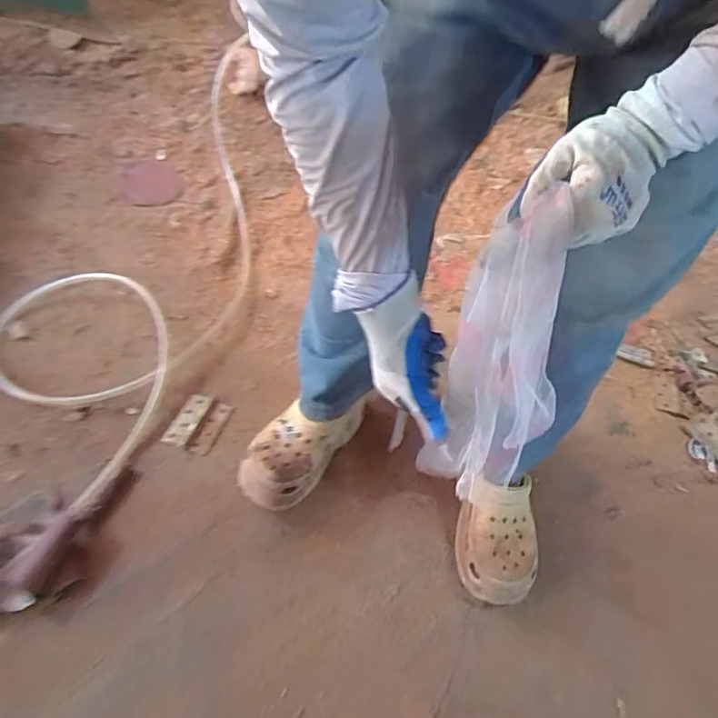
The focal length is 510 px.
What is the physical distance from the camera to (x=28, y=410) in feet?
2.840

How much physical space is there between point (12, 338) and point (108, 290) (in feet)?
0.613

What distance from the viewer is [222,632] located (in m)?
0.684

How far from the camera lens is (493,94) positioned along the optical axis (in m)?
0.474

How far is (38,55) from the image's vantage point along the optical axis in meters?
1.464

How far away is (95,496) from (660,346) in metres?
1.104

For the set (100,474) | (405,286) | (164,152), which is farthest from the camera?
(164,152)

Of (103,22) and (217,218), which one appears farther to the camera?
(103,22)

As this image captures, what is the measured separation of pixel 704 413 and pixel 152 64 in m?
1.685

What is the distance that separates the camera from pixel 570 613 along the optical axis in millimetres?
745

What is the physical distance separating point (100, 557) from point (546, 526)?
678 millimetres

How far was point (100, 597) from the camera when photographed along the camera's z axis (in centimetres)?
70.1

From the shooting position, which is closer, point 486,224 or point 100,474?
point 100,474

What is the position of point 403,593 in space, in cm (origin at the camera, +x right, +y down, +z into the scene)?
(6.5, 34.5, 75.2)

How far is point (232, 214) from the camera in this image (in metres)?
1.190

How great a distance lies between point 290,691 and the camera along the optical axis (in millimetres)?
649

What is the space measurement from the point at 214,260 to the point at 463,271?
1.826ft

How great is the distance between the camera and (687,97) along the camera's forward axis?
349mm

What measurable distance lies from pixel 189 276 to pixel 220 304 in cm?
10.3

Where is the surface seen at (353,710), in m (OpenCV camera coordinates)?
(-0.008, 0.450, 0.652)

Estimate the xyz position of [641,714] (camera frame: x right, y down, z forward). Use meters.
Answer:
(0.376, 0.475, 0.680)

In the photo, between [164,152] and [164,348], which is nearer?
[164,348]

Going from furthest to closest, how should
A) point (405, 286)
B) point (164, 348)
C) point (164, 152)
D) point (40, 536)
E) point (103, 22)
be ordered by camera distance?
point (103, 22)
point (164, 152)
point (164, 348)
point (40, 536)
point (405, 286)
